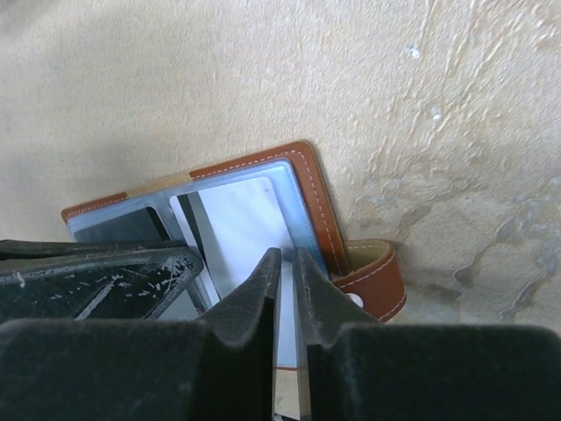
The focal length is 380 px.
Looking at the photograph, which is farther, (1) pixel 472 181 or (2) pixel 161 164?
(2) pixel 161 164

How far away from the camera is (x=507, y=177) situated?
11.2 centimetres

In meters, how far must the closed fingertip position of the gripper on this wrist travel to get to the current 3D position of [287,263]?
0.025

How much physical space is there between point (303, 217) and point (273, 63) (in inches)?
2.18

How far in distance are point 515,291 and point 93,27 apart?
0.190m

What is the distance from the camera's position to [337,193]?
5.49 inches

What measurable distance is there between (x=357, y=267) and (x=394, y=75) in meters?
0.069

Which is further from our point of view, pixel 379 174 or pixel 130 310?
pixel 130 310

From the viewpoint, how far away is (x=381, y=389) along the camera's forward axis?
3.0 centimetres

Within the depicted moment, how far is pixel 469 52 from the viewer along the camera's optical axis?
0.104 meters

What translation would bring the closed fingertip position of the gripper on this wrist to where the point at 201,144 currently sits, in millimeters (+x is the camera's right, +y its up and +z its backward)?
(-35, 45, -9)

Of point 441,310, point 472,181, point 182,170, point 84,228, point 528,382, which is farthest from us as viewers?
point 84,228

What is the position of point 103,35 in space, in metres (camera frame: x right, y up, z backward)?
(-0.073, 0.072, -0.159)

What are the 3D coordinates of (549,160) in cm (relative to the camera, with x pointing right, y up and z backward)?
(7.6, 1.4, -10.5)

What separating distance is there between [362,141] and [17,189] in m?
0.219

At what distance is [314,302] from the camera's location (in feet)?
0.295

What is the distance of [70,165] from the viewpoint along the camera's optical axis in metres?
0.202

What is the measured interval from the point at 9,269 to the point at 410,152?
5.49 inches

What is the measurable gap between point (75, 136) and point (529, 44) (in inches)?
7.55

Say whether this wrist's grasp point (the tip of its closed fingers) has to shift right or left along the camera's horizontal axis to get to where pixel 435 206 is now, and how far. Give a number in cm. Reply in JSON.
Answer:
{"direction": "right", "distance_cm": 4.9}

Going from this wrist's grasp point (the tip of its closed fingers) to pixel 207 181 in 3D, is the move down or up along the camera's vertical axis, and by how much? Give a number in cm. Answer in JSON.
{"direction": "up", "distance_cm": 3.0}

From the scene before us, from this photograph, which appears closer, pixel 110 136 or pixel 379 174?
pixel 379 174

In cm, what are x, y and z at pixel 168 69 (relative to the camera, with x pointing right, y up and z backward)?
(-4.4, 5.5, -15.1)

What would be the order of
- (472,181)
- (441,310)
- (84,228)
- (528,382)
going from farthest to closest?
(84,228) > (441,310) > (472,181) > (528,382)

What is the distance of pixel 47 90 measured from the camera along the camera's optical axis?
18.7cm

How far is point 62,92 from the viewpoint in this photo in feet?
0.602

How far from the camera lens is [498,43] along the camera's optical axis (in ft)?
0.329
